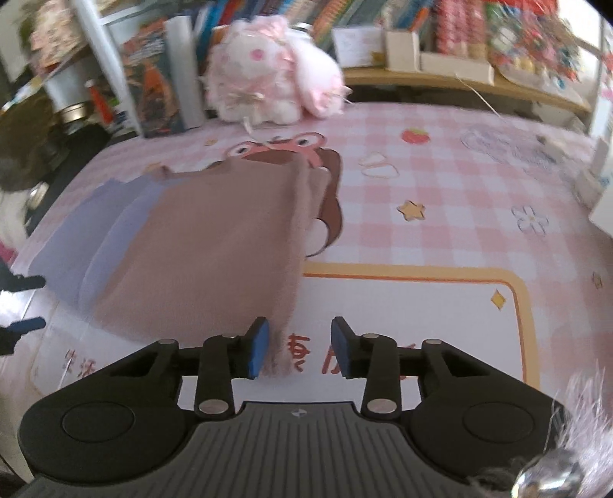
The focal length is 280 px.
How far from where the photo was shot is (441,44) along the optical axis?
0.325 m

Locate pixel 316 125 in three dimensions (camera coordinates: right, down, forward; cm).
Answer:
(2.8, -18.1, 37.1)

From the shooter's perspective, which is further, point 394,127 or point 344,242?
point 394,127

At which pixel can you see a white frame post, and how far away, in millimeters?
(103,64), 401 millimeters

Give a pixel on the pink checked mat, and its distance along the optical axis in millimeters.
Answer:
(440, 214), 231 millimeters

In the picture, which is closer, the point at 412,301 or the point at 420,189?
the point at 412,301

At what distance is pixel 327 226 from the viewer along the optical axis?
250mm

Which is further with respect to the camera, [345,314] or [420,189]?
[420,189]

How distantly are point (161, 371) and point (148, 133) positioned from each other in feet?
1.948

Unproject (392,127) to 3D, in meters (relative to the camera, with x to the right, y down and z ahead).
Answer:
(0.126, -0.168, 0.334)

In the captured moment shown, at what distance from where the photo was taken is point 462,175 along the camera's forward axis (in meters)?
0.256

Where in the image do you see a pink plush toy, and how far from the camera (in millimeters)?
[272,77], 334 millimeters

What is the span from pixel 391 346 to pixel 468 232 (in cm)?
17.9

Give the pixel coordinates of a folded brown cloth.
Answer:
(215, 245)

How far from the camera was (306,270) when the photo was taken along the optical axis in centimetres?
22.6

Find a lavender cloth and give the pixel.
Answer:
[88, 245]

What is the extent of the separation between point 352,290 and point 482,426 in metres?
0.163

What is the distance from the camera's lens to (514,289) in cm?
17.1

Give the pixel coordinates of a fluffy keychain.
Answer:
[566,451]

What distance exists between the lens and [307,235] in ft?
0.811

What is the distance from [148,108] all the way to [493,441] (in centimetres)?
63.0

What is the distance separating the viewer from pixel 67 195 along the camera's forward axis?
488mm

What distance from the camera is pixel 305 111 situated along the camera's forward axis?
0.382 meters
